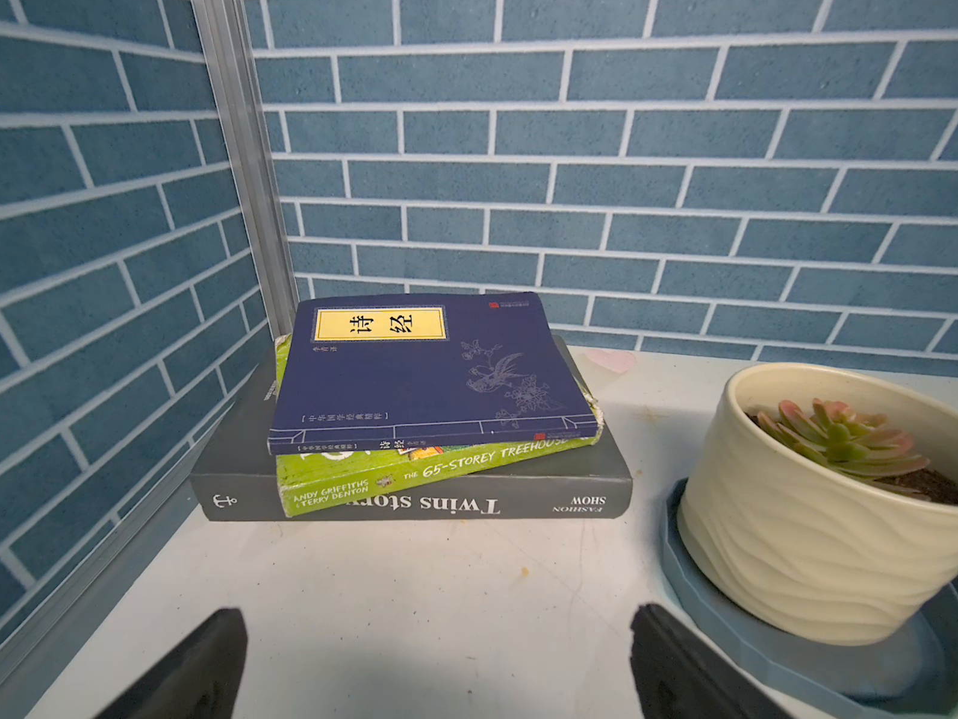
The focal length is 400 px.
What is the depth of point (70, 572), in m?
0.295
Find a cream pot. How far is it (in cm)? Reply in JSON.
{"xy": [811, 535], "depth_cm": 17.0}
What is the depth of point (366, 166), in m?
0.439
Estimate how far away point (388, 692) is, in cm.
19.1
